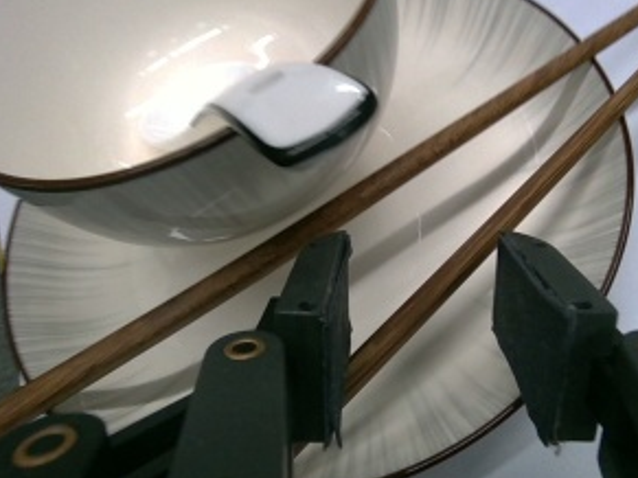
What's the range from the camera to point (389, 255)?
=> Approximately 14.4 cm.
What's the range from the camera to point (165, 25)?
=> Approximately 16.4 cm.
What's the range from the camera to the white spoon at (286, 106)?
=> Approximately 6.9 cm.
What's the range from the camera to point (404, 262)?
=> Approximately 14.1 cm.
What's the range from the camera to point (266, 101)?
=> Approximately 7.2 cm.
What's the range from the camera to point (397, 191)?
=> Approximately 15.3 cm.
